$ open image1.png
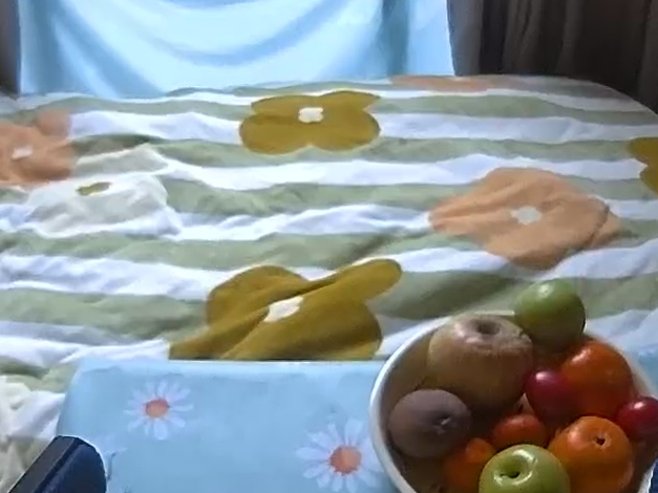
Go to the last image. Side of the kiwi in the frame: right.
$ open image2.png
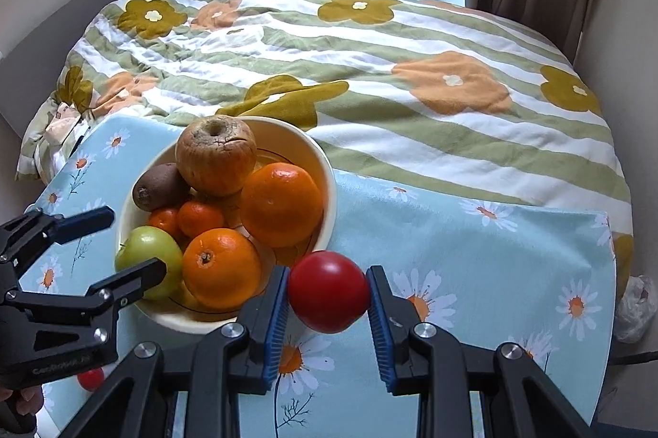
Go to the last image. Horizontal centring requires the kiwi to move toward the right.
